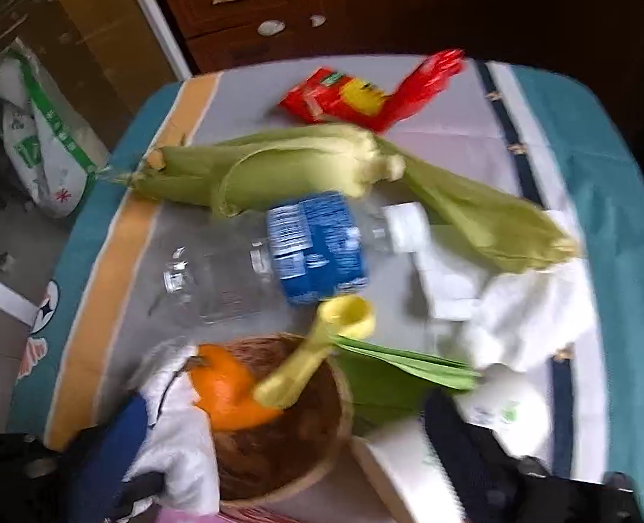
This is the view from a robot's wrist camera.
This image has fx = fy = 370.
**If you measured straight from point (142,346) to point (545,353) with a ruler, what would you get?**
272 mm.

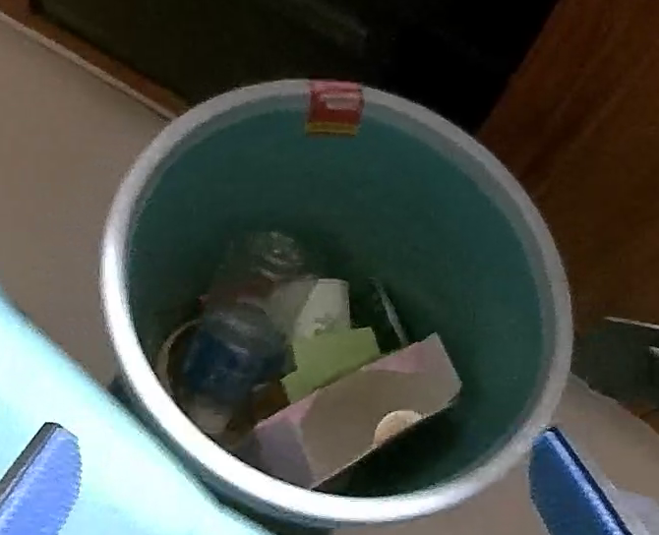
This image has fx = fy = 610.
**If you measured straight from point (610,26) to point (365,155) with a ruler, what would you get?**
199 mm.

